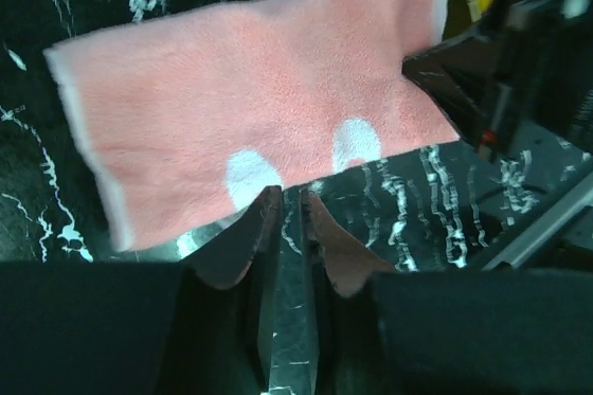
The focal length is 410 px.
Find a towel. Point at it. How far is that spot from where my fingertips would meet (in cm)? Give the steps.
Where the fingertips would meet: pixel (289, 198), depth: about 14.9 cm
Towel: pixel (204, 106), depth: about 24.8 cm
Forward = object depth - fingertip depth = 24.8 - 14.9 = 9.9 cm
Right of the fingertips: about -5.2 cm
Down from the fingertips: about -4.2 cm
Straight-line distance = sqrt(forward^2 + right^2 + down^2) = sqrt(9.9^2 + (-5.2)^2 + (-4.2)^2) = 11.9 cm
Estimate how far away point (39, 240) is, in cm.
21.9
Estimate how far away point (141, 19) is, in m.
0.239
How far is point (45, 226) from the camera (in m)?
0.220
